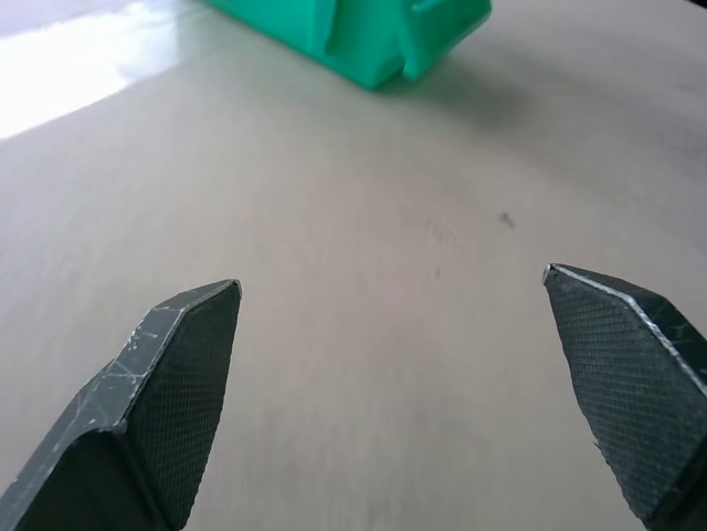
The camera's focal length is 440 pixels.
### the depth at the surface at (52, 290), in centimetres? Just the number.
12.7

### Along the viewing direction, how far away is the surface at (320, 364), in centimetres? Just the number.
13.2

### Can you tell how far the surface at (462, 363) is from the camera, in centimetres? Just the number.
14.1

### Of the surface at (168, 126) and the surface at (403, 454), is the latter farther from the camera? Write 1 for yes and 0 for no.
0

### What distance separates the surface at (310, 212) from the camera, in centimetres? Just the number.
17.2

